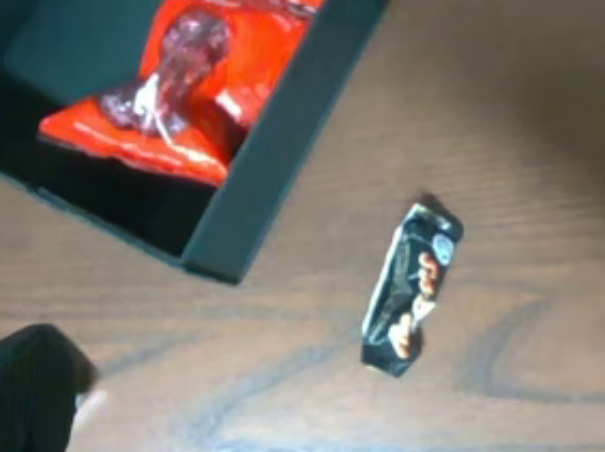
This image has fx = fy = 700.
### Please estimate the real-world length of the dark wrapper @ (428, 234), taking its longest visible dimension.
0.084 m or so.

